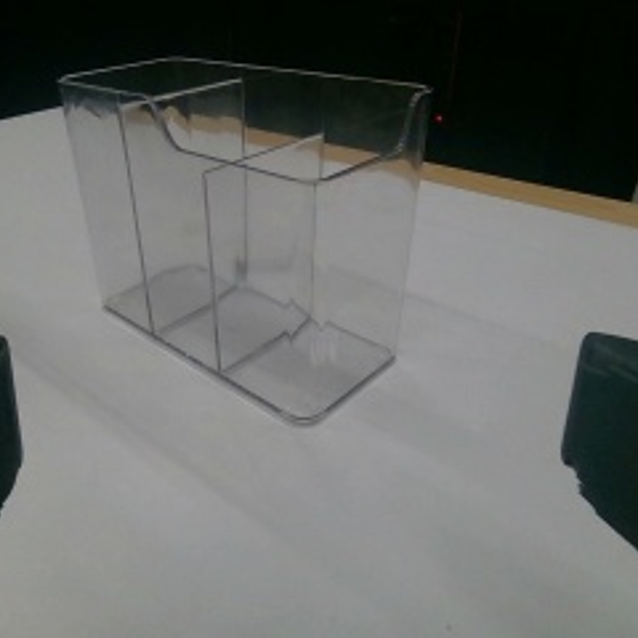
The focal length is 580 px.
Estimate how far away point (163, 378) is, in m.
0.22
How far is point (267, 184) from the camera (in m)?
0.16
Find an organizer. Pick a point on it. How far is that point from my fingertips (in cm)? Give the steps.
Where the fingertips would meet: at (284, 352), depth ≈ 11.2 cm
Organizer: at (248, 227), depth ≈ 17.3 cm
Ahead = object depth - fingertip depth = 17.3 - 11.2 = 6.1 cm
Right of the fingertips ≈ -0.6 cm
Down from the fingertips ≈ -3.4 cm
Distance = √(ahead² + right² + down²) = √(6.1² + (-0.6)² + (-3.4)²) = 7.0 cm
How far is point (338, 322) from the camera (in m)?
0.18
